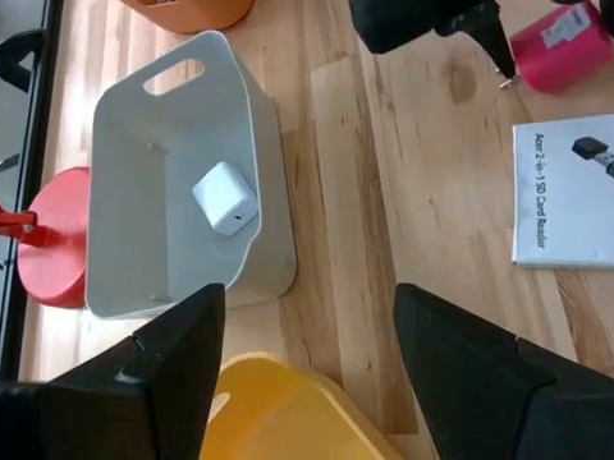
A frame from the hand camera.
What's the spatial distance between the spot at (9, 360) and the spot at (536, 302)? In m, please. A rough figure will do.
0.49 meters
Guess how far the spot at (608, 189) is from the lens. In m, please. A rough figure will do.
0.23 meters
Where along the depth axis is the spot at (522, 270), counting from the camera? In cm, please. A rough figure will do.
25 centimeters
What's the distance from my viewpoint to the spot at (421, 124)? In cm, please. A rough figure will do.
30 centimeters
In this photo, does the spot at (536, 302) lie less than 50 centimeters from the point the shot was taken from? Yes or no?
Yes
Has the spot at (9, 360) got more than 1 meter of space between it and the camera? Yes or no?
No
